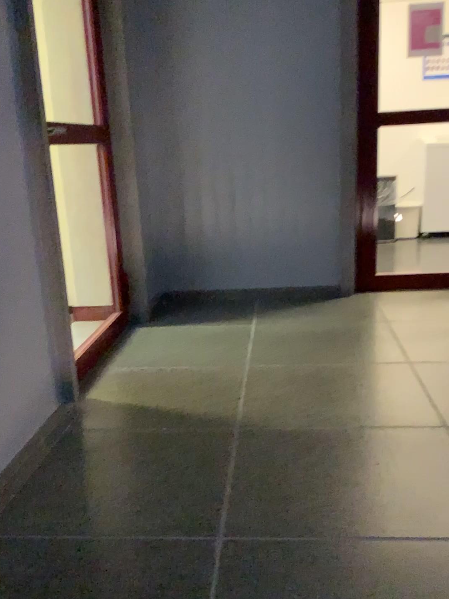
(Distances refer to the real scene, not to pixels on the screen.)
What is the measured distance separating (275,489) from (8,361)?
3.01ft

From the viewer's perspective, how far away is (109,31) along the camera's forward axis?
3676 mm

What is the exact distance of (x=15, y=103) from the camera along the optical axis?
217cm

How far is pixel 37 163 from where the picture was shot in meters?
2.29

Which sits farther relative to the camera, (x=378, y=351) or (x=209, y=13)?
(x=209, y=13)

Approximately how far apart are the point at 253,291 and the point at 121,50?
166cm

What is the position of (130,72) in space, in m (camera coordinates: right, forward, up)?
(-0.56, 4.05, 1.36)

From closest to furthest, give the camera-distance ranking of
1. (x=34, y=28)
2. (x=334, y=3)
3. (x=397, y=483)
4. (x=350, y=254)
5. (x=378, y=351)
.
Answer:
(x=397, y=483), (x=34, y=28), (x=378, y=351), (x=334, y=3), (x=350, y=254)

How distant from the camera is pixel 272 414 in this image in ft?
8.10

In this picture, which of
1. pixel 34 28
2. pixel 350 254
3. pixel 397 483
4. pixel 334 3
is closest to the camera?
pixel 397 483

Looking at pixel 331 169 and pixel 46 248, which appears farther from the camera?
pixel 331 169

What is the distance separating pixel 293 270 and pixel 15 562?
2.93 metres

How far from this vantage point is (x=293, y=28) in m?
3.91

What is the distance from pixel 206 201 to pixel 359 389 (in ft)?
6.33

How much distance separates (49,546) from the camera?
5.53 feet

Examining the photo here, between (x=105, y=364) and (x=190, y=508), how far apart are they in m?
1.39

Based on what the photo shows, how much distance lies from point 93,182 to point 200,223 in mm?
776

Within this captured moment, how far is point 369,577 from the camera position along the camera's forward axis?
151cm

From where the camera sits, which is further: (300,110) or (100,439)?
(300,110)

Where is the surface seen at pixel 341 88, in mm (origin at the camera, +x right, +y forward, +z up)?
(681, 3929, 1231)

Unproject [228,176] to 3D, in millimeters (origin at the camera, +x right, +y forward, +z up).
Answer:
(23, 4157, 765)

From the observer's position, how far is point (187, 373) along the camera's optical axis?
116 inches

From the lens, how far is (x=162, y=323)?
3.84 meters
